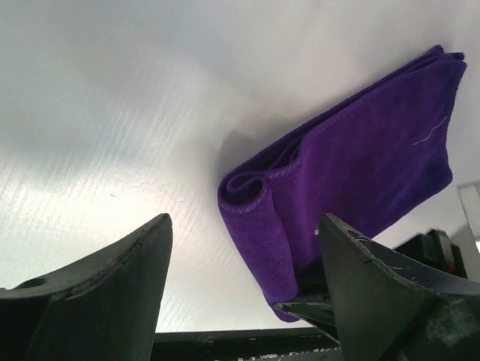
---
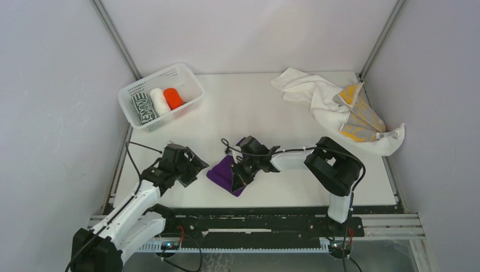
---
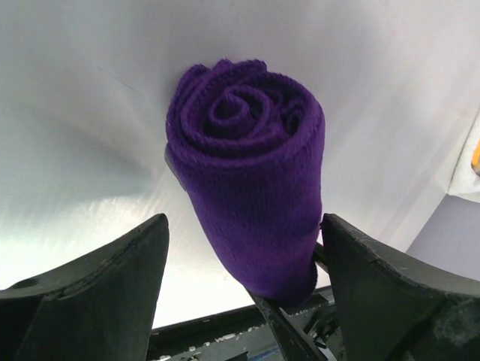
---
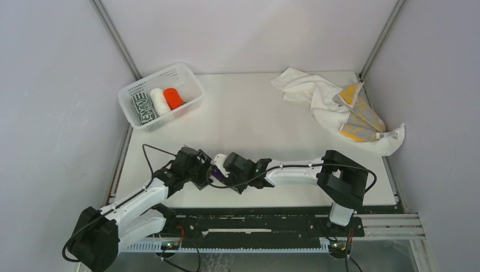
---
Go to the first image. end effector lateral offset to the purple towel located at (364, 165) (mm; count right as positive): 102
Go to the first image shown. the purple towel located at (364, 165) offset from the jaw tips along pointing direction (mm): 107
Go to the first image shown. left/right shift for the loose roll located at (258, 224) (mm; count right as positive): 8
